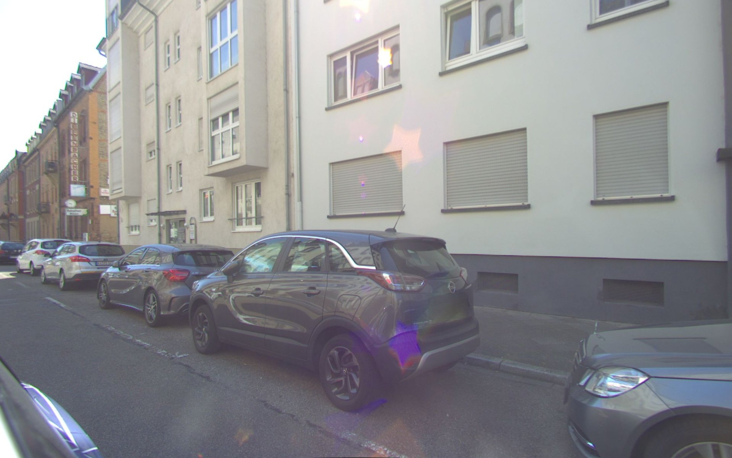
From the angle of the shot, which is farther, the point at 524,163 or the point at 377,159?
the point at 377,159

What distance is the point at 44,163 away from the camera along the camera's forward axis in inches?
1670

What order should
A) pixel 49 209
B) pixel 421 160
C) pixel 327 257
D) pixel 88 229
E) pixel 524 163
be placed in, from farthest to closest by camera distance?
1. pixel 49 209
2. pixel 88 229
3. pixel 421 160
4. pixel 524 163
5. pixel 327 257

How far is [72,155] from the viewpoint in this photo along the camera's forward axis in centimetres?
3165

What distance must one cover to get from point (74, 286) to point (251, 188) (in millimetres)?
5953

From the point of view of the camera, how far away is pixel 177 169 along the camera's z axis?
16824 mm

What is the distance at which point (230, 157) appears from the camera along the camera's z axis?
12.0 meters

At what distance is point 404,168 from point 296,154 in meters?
3.79

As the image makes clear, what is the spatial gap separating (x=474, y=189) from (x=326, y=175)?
4.09 m

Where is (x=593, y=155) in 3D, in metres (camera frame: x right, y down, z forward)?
(3.77, -1.14, 6.15)

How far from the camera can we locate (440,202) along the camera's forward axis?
790 centimetres

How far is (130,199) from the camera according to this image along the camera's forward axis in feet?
65.6

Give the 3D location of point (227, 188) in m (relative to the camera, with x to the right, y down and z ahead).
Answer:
(-4.77, -1.37, 13.62)

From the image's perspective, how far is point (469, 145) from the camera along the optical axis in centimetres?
760

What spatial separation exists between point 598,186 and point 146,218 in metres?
19.7

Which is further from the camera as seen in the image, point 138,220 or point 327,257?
point 138,220

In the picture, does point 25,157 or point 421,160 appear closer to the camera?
point 421,160

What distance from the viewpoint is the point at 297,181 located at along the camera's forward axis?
1073 centimetres

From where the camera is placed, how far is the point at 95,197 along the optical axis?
27466mm

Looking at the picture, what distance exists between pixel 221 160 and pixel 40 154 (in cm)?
4446

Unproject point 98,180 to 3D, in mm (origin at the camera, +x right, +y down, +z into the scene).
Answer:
(-19033, -3353, 27685)

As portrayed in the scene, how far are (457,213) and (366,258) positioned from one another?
4.76 metres

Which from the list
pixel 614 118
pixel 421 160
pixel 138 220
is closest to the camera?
pixel 614 118
